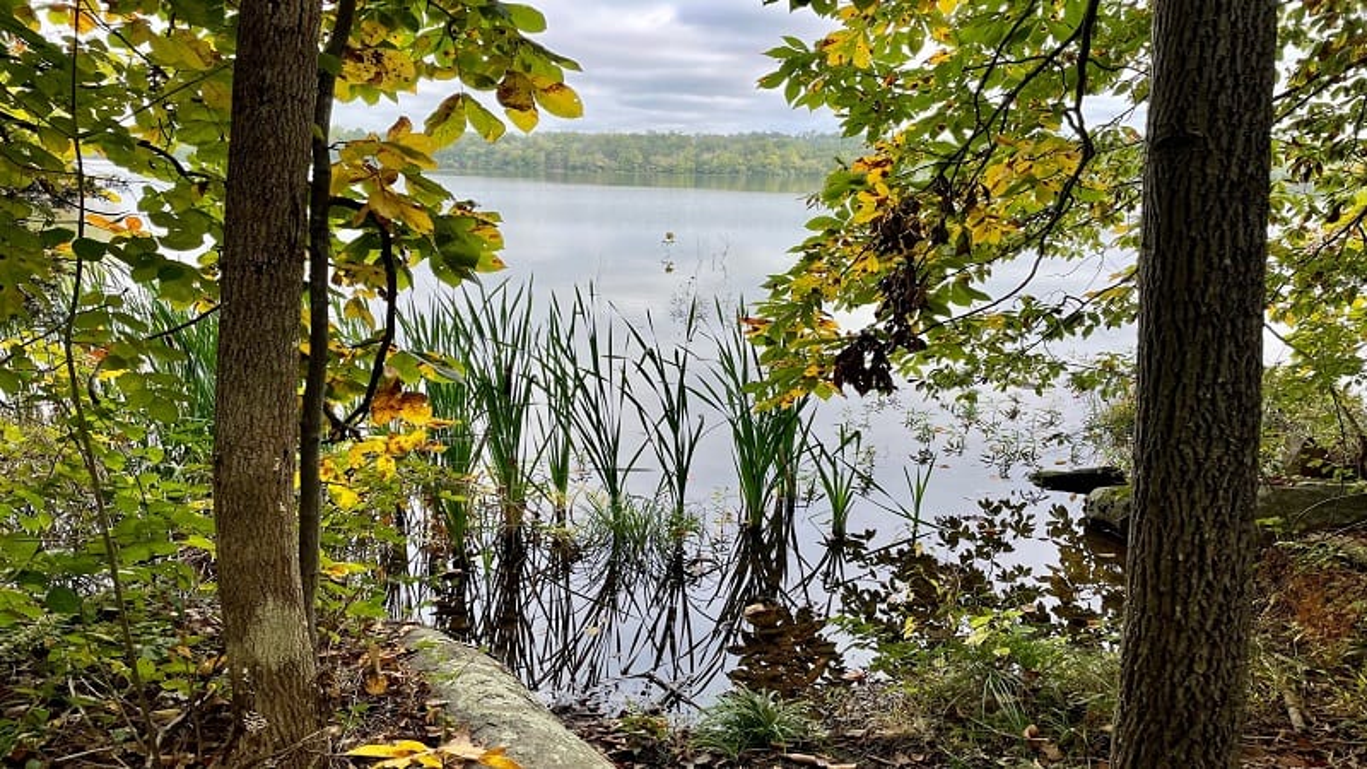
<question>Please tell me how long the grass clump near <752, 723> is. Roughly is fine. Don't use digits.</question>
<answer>thirty-nine centimetres</answer>
